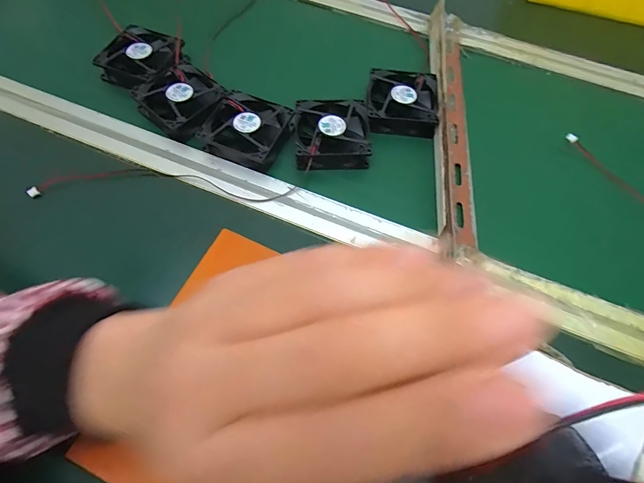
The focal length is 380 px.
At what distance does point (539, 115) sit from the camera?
50.2 centimetres

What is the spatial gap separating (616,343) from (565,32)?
0.551 m

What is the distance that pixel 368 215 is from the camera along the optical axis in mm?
379

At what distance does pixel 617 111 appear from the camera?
1.574 ft

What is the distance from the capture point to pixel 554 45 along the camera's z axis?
0.647m

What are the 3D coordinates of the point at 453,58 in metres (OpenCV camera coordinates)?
(0.172, -0.239, 0.490)

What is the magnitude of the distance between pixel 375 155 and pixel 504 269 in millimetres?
177

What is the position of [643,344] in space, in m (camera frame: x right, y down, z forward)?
(0.280, 0.090, 0.328)

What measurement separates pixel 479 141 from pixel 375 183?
20.7 cm

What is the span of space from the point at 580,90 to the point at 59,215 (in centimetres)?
68.1

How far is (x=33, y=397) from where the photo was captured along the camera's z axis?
0.579 feet

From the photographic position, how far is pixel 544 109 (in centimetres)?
50.0

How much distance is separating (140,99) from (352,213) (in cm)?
26.7

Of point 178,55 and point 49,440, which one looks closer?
point 49,440

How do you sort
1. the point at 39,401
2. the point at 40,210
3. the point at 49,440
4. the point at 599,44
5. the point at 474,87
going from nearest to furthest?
the point at 39,401 → the point at 49,440 → the point at 40,210 → the point at 474,87 → the point at 599,44

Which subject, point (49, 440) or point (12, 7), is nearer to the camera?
point (49, 440)

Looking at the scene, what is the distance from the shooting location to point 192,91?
42.3 cm

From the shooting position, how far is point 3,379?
17.4 centimetres

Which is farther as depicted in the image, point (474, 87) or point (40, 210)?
point (474, 87)

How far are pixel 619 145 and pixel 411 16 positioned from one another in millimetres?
324

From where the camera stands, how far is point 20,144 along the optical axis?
0.532 meters

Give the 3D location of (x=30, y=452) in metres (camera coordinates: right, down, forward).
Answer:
(-0.161, 0.116, 0.207)

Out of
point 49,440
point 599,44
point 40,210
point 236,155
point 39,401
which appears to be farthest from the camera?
point 599,44
